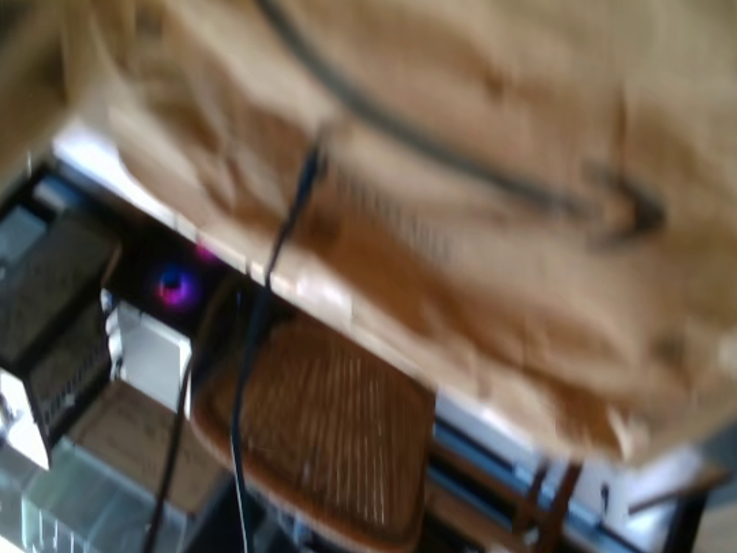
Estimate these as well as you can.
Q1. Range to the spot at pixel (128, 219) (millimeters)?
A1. It's 2628 millimeters away.

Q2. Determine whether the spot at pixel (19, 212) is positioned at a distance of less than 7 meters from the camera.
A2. Yes

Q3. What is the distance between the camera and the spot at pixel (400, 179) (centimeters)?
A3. It's roughly 52.6 centimeters from the lens.

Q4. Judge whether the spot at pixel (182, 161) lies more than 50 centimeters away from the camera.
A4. Yes

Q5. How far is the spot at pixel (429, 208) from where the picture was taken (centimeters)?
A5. Somewhere near 53.2 centimeters.

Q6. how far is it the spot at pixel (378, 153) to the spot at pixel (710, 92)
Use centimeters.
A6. Best guess: 20.3 centimeters.

